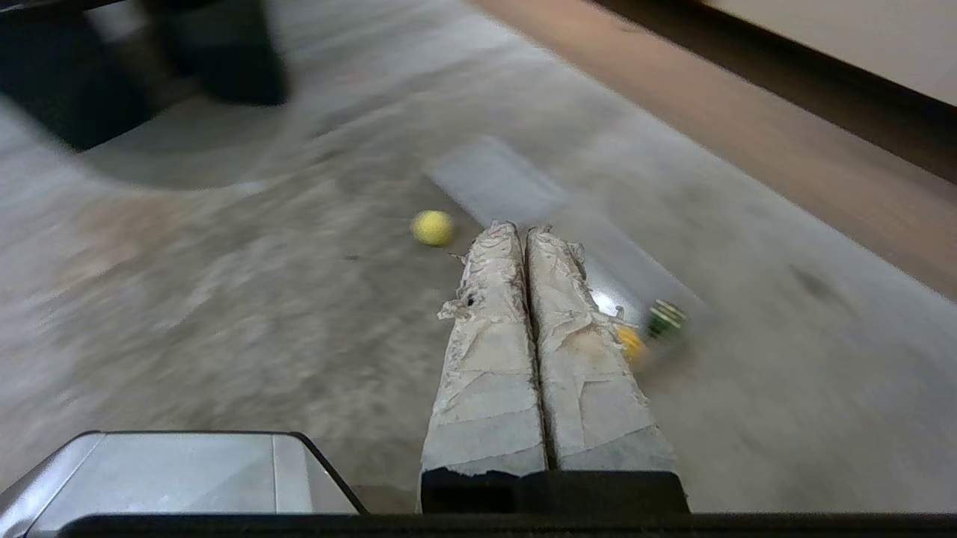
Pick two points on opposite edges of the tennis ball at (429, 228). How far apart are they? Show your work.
Physical size ≈ 8.2 cm
Edge pixels: (410, 228), (453, 228)
Size in pixels = 453 - 410 = 43 px
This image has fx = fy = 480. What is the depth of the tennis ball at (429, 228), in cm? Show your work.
Depth = focal length · physical size / size in pixels = 480 · 8.2 / 43 = 91.5 cm
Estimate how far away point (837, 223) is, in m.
0.948
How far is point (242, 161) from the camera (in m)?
1.145
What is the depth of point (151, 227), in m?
1.027
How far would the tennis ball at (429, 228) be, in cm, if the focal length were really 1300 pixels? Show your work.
Depth = focal length · physical size / size in pixels = 1300 · 8.2 / 43 = 247.9 cm
